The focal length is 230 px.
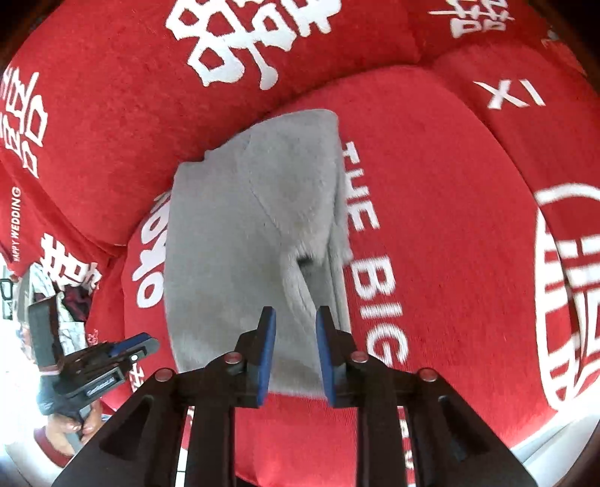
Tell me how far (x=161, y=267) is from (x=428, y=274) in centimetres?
37.5

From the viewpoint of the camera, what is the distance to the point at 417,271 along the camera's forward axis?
0.16m

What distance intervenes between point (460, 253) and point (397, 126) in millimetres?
145

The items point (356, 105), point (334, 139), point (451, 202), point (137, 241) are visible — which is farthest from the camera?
point (137, 241)

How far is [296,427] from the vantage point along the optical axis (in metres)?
0.18

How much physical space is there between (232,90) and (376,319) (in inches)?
11.36

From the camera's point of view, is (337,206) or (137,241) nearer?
(337,206)

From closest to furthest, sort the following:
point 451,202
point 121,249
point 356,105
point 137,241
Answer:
point 451,202
point 356,105
point 137,241
point 121,249

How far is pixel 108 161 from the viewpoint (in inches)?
9.73

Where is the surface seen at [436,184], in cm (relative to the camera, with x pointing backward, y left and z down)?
(-16.8, -12.4, -6.1)

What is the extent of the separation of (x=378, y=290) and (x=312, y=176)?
0.344 ft

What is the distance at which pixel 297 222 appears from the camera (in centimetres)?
17.1

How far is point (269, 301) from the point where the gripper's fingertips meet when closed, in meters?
0.05

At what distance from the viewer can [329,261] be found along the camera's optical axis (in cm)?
17.5

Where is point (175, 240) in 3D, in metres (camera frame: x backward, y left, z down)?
(-0.249, 0.141, -0.017)

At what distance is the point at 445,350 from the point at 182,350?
24.3 cm

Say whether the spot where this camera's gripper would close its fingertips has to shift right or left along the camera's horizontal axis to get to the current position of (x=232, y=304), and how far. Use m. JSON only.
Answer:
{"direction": "left", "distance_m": 0.055}

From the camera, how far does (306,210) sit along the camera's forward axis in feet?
0.56

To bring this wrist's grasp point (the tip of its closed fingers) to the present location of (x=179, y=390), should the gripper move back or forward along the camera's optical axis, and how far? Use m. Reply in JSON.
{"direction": "back", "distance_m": 0.063}

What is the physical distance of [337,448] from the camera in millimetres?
159

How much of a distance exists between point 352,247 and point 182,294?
177 millimetres

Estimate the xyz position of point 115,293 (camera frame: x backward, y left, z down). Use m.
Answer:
(-0.503, 0.508, 0.110)

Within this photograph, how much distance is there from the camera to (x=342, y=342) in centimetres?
8.9

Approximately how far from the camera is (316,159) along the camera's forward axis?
0.18 meters

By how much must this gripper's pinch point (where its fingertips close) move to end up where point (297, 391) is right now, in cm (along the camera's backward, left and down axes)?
(-1.9, -0.1, 6.4)

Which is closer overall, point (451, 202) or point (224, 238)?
point (451, 202)

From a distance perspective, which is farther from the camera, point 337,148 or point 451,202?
point 337,148
